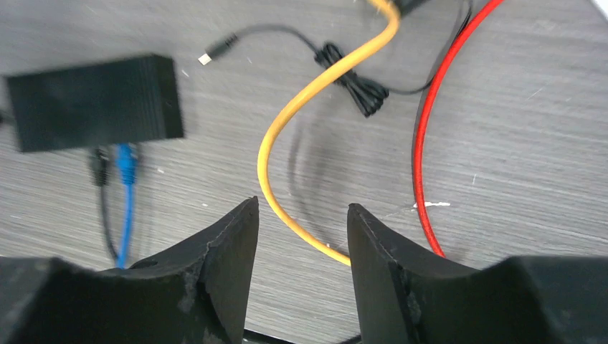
pixel (3, 117) depth (from camera):
287 millimetres
pixel (197, 298) or pixel (575, 159) in front:
pixel (197, 298)
pixel (140, 109) ↔ pixel (3, 117) distance:
163 millimetres
estimated depth of pixel (590, 173):
217 millimetres
distance between pixel (570, 253) and pixel (351, 301):
168 millimetres
viewer distance to pixel (351, 301):
261 millimetres
pixel (140, 109) range from camera:
235 millimetres
